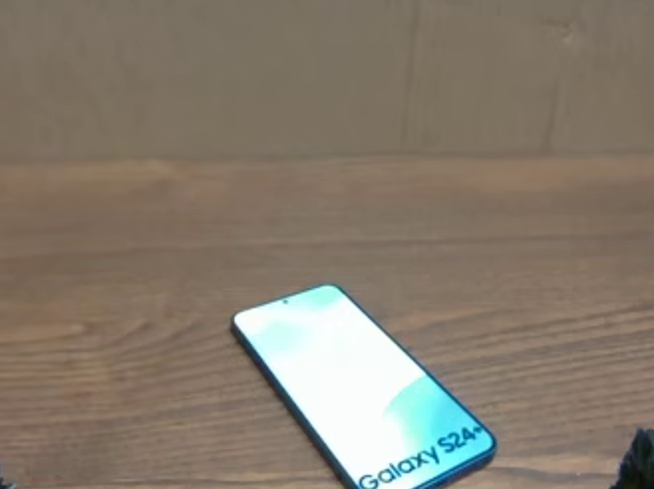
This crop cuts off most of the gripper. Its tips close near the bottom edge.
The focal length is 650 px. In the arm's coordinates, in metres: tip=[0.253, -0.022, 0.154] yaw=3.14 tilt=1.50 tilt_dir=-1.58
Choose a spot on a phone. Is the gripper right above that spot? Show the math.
Phone: pixel (362, 398)
Spot straight below the gripper: below the picture
Offset right in the picture ≈ 0.030 m
Offset up in the picture ≈ 0.183 m
Picture right, in the arm's axes = (cos(yaw), sin(yaw)) = (cos(3.14), sin(3.14)) = (-1.000, 0.002)
Picture up, in the arm's axes = (-sin(yaw), cos(yaw)) = (-0.002, -1.000)
Move = offset right · picture right + offset up · picture up = 0.030 · (-1.000, 0.002) + 0.183 · (-0.002, -1.000) = (-0.030, -0.183) m
Goal = tip + move = (0.253, -0.022) + (-0.030, -0.183) = (0.223, -0.205) m
Length of the move = √((-0.030)² + (-0.183)²) = 0.185 m
Lined up (within 0.02 m)? 0.185 ≥ 0.02, so no
